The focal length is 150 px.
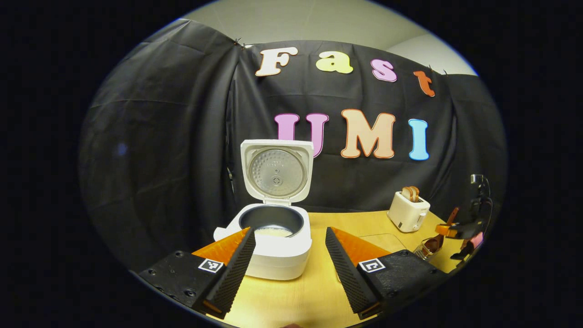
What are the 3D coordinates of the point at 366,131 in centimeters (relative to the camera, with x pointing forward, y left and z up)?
(71.7, -42.0, 22.3)

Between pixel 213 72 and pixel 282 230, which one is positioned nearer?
pixel 282 230

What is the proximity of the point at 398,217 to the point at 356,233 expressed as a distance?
0.243 meters

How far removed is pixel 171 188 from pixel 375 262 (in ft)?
2.437

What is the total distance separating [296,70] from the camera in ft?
2.325

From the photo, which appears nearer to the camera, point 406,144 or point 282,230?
point 282,230

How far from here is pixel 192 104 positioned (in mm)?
531

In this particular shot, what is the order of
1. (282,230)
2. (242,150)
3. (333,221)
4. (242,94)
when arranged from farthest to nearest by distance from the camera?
(242,94) > (333,221) > (282,230) > (242,150)

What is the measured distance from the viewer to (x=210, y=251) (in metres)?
0.082

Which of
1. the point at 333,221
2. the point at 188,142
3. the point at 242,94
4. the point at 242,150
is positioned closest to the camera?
the point at 242,150

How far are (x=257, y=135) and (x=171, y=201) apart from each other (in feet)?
2.068

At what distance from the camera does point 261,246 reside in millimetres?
249

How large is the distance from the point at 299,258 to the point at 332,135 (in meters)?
0.691

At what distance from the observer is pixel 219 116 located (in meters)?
0.705

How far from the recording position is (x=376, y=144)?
727 mm

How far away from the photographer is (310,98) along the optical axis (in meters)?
0.736

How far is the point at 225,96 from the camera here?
702 millimetres

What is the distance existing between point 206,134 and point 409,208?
3.509 feet

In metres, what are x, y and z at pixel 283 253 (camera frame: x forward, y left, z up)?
(0.233, 0.017, -0.188)

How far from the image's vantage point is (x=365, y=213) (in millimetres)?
729

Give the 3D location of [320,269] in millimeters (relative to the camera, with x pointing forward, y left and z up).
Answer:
(357, -93, -379)

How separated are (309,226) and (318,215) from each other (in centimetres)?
38.1

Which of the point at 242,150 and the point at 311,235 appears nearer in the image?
the point at 242,150
